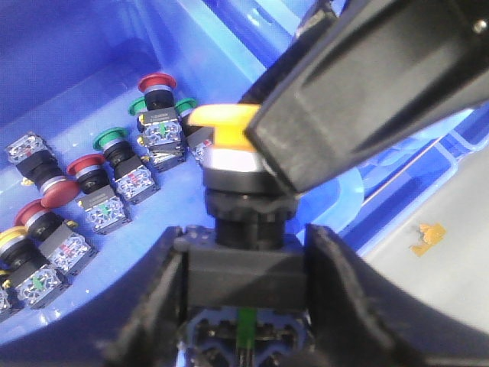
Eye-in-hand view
Operator: Using the camera on the wrist, should the hand be nudged up or down to point right at the yellow button at x=228, y=118?
Robot: Up
